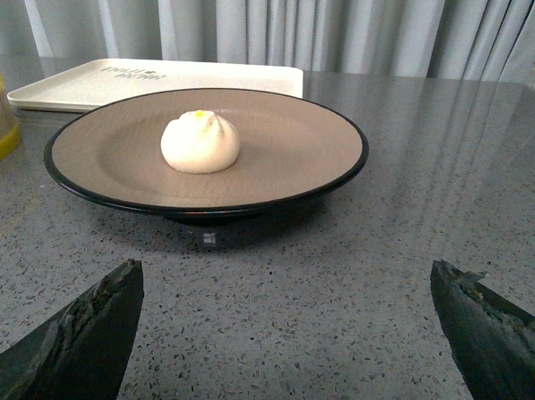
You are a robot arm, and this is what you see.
distance gripper fingertips→the beige plate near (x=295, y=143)? Answer in a sentence. Distance from the claw tips to the beige plate is estimated at 207 millimetres.
Tell me the along-axis distance from the gripper's tips to the white pleated bun. Answer in a sentence. The approach-axis offset between the TCP and the white pleated bun is 153 millimetres.
Gripper aimed at the white pleated bun, within 33 millimetres? Write 1 for yes and 0 for no. 0
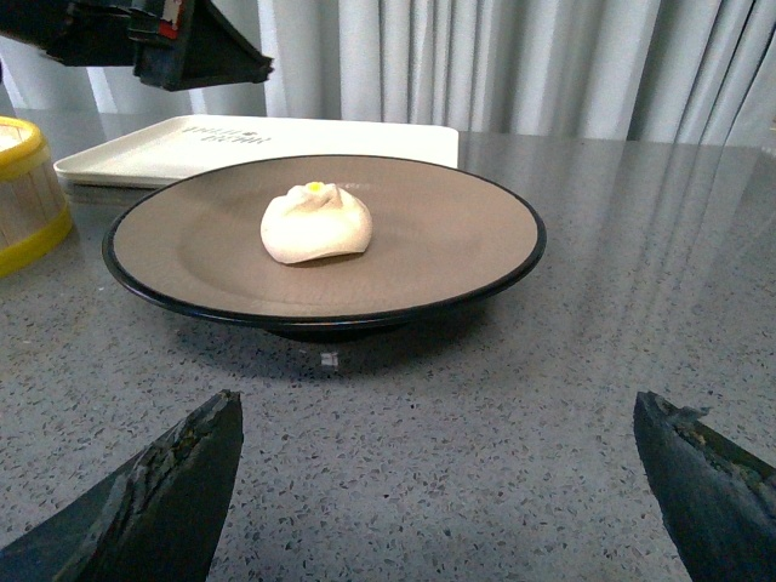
distance gripper fingertips→the plate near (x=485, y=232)? Answer in a sentence. Distance from the claw tips to the plate is estimated at 190 millimetres.
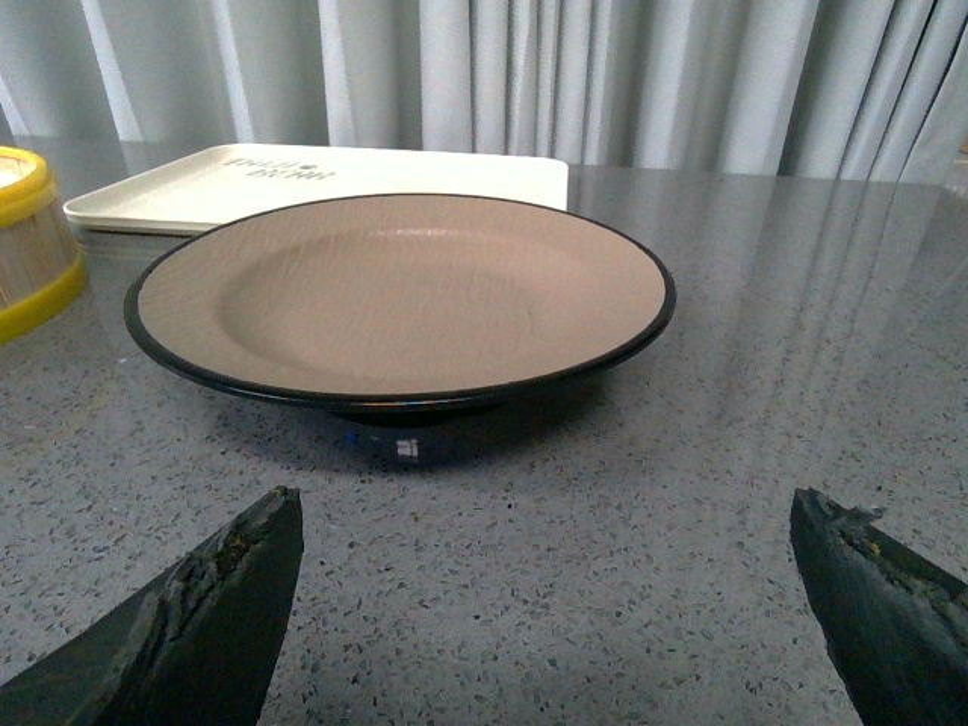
distance gripper fingertips→the plate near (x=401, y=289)? Answer in a sentence. Distance from the claw tips to the plate is estimated at 225 millimetres.
